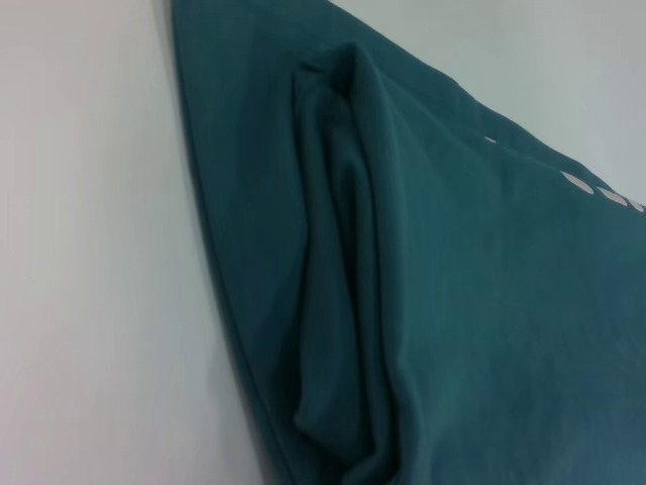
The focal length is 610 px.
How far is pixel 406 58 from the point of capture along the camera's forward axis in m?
0.337

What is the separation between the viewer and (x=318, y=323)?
8.30 inches

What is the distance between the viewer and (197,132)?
0.226 m

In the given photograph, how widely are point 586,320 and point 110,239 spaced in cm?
28.7

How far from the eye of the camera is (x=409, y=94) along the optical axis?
32.5 cm

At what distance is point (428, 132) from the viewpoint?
1.056ft

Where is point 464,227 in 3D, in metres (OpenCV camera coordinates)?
(0.077, -0.010, 0.318)

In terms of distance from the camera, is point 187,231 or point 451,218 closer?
point 187,231

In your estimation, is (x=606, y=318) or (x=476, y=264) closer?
(x=476, y=264)

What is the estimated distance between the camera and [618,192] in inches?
19.92

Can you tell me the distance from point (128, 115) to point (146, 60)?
2.8cm

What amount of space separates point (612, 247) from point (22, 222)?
14.76 inches

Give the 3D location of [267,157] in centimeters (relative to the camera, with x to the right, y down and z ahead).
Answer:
(-1.9, -3.5, 23.8)

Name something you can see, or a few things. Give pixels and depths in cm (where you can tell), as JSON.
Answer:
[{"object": "shirt", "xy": [424, 303]}, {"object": "bare tabletop", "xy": [91, 253], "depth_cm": 18.4}]

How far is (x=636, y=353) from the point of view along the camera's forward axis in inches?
15.33

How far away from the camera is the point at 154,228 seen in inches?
7.94

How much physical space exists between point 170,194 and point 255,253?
0.118 feet

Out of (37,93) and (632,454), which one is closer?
(37,93)
